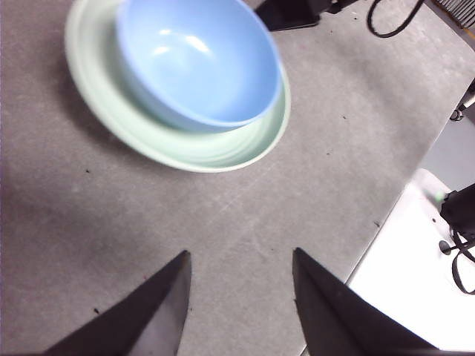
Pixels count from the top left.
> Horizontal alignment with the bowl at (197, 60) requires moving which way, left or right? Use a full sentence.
To grasp the bowl at (197, 60), the jaws have to slide left.
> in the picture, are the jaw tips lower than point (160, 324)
No.
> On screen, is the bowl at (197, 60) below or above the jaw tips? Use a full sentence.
The bowl at (197, 60) appears above the jaw tips in the picture.
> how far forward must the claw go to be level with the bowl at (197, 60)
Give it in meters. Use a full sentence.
Depth-wise, along the approach, the bowl at (197, 60) lies in front of the fingers by 0.280m.
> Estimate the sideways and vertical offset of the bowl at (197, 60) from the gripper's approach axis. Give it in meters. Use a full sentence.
To center the bowl at (197, 60) on the tool axis, the gripper moves 0.051m to the left and 0.063m up.
